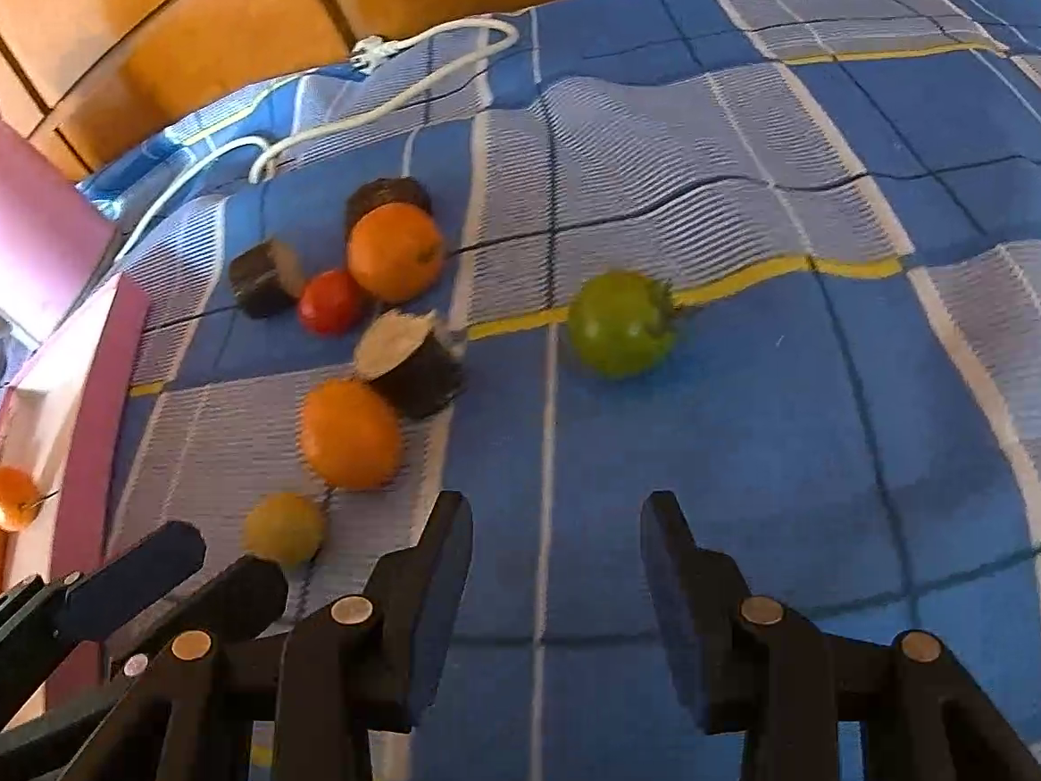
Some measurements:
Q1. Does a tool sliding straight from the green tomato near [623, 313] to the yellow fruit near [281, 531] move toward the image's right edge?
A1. no

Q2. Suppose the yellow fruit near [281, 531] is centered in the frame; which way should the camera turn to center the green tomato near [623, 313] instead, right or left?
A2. right

